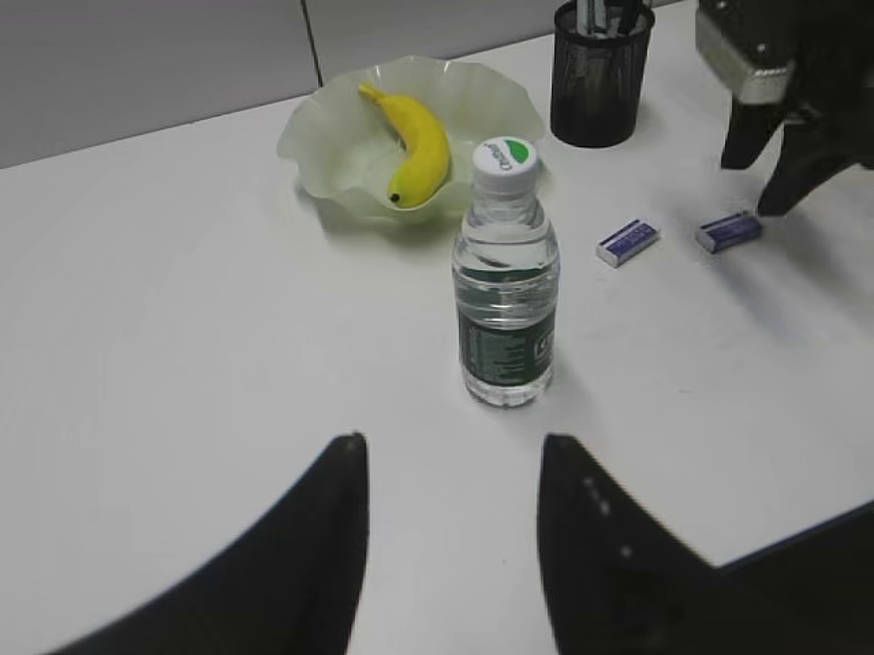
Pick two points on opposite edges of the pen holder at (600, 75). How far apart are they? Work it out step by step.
Real size ≈ 7.5 cm
Edge pixels: (552, 71), (642, 75)
Apparent size = √((642 − 552)² + (75 − 71)²) = 90 px
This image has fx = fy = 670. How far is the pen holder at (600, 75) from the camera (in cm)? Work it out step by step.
Distance = focal length × real size / apparent size = 670 × 7.5 / 90 = 55.8 cm
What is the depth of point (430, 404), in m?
0.426
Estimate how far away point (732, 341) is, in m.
0.441
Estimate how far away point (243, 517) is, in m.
0.384
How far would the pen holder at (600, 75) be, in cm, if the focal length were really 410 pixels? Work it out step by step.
Distance = focal length × real size / apparent size = 410 × 7.5 / 90 = 34.2 cm
